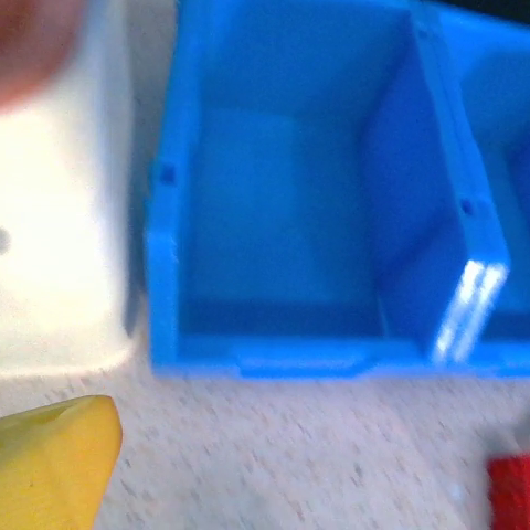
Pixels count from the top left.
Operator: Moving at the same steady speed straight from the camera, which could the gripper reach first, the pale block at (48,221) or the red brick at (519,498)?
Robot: the pale block
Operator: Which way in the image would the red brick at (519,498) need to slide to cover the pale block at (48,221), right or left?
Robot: left
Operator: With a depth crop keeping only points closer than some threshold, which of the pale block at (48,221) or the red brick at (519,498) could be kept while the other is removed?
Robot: the pale block
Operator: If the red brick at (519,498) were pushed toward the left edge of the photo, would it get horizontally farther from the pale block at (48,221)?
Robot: no
